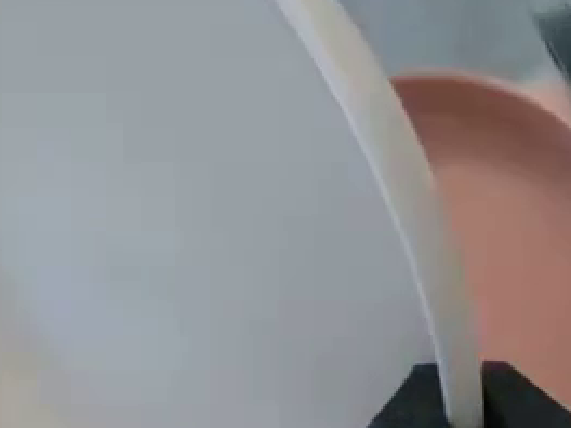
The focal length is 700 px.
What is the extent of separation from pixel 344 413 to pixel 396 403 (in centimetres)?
4.1

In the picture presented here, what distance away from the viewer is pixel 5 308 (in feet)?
0.606

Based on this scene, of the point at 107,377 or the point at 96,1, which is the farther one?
the point at 107,377

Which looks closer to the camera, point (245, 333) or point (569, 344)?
point (245, 333)

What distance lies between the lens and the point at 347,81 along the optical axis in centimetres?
8.1

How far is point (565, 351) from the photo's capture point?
21.2 cm

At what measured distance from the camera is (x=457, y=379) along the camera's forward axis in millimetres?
81

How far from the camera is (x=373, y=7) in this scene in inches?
70.10

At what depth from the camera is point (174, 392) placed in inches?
6.24

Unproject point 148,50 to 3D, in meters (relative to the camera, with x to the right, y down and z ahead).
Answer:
(-0.023, -0.028, 0.128)

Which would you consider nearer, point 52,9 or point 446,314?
point 446,314

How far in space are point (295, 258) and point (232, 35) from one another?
3.7 cm

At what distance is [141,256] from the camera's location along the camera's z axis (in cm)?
15.2

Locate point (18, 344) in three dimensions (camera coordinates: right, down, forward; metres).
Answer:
(-0.066, 0.033, 0.185)

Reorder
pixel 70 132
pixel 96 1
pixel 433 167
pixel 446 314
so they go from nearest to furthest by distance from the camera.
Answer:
pixel 446 314
pixel 96 1
pixel 70 132
pixel 433 167

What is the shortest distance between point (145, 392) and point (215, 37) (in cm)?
8.7

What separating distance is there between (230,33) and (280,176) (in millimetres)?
23

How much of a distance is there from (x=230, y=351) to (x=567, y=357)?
0.122m

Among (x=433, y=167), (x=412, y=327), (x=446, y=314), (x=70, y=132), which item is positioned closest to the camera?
(x=446, y=314)

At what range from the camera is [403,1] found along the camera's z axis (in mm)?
1729

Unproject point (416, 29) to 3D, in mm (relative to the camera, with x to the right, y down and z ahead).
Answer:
(312, -433, 1668)

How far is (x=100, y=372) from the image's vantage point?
173 millimetres

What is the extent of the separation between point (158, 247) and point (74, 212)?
0.99 inches
